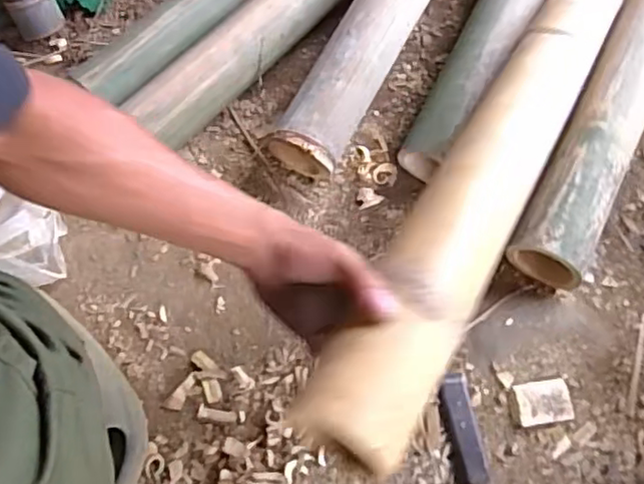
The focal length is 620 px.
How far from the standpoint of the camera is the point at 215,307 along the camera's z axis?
0.646m

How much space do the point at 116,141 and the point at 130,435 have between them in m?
0.297

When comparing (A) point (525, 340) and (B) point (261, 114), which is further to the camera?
(B) point (261, 114)

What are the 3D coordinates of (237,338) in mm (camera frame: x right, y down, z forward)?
(-87, 90, 639)

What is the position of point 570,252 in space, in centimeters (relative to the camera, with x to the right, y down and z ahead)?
(23.0, 0.3, 59.6)

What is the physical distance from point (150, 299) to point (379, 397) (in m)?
0.314

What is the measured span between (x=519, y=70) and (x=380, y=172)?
0.188m

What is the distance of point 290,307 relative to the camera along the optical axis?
1.650ft

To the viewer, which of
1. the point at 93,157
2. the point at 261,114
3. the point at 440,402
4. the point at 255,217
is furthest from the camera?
the point at 261,114

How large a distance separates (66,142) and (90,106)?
0.100 feet

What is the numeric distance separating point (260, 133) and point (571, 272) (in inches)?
14.40

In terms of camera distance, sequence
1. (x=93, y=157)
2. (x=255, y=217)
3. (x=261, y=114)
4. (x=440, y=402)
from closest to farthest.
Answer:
(x=93, y=157) → (x=255, y=217) → (x=440, y=402) → (x=261, y=114)

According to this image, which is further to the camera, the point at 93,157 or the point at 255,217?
the point at 255,217

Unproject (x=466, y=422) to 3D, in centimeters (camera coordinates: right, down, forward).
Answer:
(12.9, 15.7, 60.6)

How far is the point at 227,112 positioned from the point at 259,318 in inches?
9.88

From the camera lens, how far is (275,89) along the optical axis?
74.4 cm

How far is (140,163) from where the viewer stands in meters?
0.416

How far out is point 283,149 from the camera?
653 millimetres

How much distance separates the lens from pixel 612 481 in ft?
2.008

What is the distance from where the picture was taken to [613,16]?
2.240ft

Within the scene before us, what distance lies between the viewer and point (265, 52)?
2.274 feet

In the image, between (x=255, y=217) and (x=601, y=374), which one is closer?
(x=255, y=217)

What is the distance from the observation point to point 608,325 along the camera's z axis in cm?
65.4
